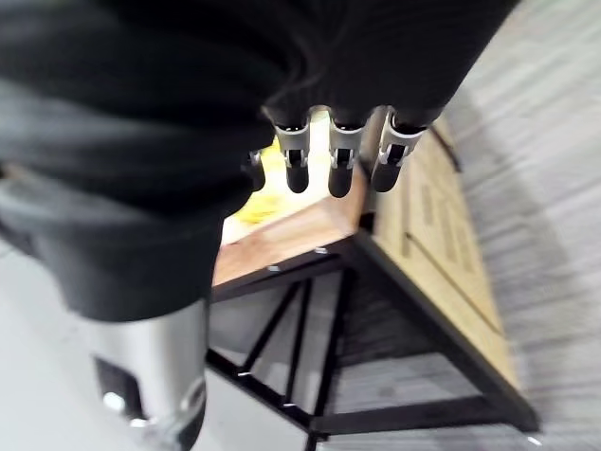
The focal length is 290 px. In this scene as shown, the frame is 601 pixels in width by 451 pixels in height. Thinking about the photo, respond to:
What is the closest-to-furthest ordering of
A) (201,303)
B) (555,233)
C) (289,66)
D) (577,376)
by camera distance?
(289,66) < (201,303) < (577,376) < (555,233)

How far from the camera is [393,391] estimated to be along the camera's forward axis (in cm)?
80.7

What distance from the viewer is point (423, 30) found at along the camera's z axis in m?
0.062

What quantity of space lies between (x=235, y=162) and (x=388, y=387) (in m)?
0.946

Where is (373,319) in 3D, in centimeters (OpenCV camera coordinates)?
(25.7, 33.6, 101.4)

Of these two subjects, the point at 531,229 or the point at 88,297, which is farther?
the point at 531,229

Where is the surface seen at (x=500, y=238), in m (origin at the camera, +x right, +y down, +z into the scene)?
(0.558, 0.036, 0.812)

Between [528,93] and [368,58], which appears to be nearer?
[368,58]

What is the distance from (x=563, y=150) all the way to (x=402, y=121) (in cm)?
103.4

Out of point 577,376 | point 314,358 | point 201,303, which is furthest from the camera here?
point 314,358

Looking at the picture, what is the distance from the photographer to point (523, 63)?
115.5 centimetres

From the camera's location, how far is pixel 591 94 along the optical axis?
0.870m

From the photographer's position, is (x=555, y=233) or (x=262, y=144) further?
(x=555, y=233)

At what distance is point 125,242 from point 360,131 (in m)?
0.111

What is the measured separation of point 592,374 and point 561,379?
49mm

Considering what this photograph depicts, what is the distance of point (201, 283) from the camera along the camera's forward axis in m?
0.092

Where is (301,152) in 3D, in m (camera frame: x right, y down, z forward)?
(0.001, -0.041, 0.161)

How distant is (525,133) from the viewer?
968 mm

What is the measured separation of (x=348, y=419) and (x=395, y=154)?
89.8 cm

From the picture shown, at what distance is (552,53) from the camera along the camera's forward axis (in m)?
1.071

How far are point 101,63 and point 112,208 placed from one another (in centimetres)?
3.2

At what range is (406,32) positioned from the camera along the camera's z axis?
6.3 centimetres

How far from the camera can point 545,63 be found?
107.0 centimetres
